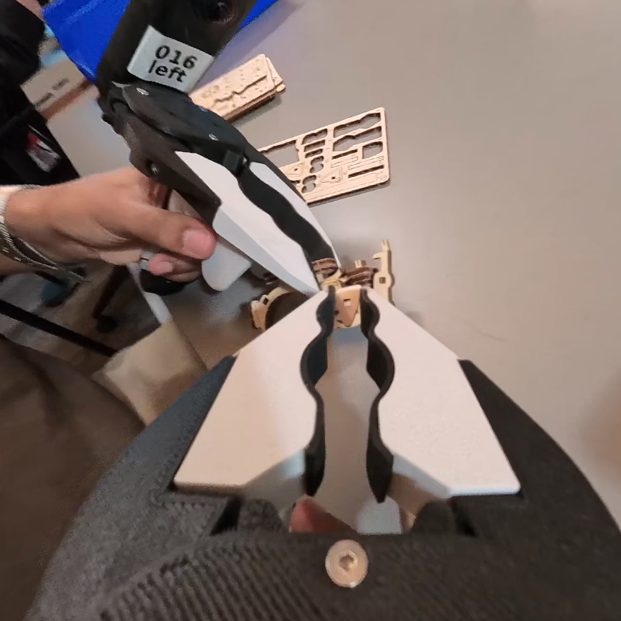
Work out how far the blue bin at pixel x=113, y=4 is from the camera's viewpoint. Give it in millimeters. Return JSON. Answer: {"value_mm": 445}
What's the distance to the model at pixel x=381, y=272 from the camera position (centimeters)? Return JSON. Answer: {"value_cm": 17.4}
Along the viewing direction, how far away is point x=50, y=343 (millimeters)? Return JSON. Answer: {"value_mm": 1667}
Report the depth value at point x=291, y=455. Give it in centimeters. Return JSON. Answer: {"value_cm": 6.9}
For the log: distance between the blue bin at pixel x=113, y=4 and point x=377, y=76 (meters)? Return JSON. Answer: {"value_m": 0.339}
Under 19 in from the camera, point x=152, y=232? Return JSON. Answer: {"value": true}
